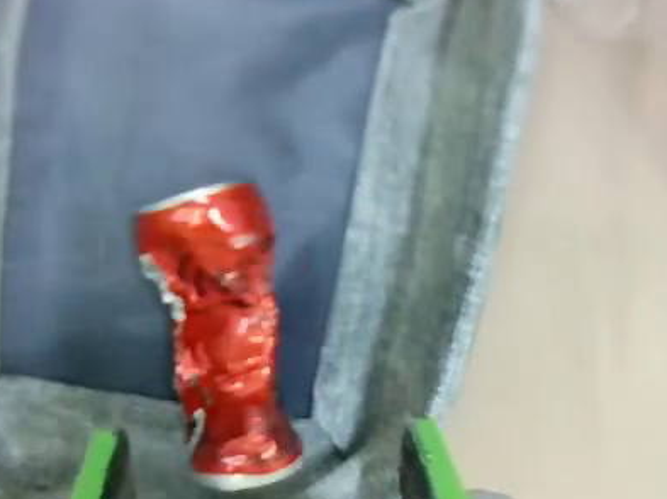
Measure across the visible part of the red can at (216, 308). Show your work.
Actual size ≈ 11.5 cm
Opposite edges: (197, 189), (246, 485)
Apparent size = √((246 - 197)² + (485 - 189)²) = 300 px
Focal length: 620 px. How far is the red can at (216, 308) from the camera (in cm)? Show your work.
Distance from the camera = focal length × actual size / apparent size = 620 × 11.5 / 300 = 23.8 cm
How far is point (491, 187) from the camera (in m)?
0.21
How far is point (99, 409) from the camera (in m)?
0.28
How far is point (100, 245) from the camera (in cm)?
26.8
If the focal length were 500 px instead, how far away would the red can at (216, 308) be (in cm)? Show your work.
Distance from the camera = focal length × actual size / apparent size = 500 × 11.5 / 300 = 19.2 cm
